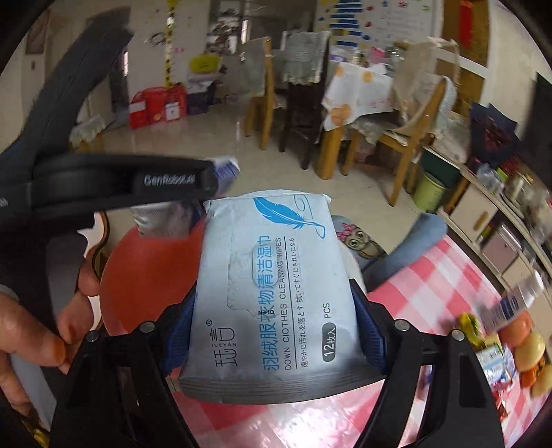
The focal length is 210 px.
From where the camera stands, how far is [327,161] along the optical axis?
1.283 m

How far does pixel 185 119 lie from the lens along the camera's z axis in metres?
2.290

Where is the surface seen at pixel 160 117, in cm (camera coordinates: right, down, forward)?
(-149.5, -141.0, 213.3)

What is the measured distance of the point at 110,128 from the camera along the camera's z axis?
2198 mm

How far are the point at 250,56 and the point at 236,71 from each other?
1808 mm

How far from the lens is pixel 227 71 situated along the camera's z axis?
8.158 feet

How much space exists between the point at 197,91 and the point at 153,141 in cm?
112.1

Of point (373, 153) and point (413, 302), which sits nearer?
point (413, 302)

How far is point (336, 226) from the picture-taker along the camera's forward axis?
63.6 centimetres

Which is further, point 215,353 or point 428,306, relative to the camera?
point 428,306

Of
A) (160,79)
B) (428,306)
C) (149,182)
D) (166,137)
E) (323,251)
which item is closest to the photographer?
(149,182)

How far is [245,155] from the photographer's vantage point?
1.532 meters

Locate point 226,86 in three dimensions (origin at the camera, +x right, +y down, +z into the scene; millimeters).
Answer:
(-786, -2173, 2661)

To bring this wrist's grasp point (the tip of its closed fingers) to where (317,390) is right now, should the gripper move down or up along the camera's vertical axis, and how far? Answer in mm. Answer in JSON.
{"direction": "down", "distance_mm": 31}

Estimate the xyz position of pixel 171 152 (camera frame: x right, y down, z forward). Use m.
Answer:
(-0.902, -0.644, 1.558)

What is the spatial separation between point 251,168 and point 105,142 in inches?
82.81

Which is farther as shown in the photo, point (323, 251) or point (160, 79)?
point (160, 79)

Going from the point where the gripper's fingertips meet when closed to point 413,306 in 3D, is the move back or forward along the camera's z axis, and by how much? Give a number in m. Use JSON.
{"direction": "forward", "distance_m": 0.111}

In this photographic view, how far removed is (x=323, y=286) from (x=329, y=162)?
1.307 meters

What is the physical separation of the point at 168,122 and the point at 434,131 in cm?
272.2

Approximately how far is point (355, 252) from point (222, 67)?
123.78 inches

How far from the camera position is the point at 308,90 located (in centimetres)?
111.2

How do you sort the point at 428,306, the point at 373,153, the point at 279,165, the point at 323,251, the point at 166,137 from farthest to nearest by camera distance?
the point at 166,137, the point at 373,153, the point at 279,165, the point at 428,306, the point at 323,251

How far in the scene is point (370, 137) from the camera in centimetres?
114.3

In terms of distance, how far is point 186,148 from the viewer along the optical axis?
1.606 m

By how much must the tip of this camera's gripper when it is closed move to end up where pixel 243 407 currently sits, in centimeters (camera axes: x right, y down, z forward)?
(-3.3, 13.1, 1.4)

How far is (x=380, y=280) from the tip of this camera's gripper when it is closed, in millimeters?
265
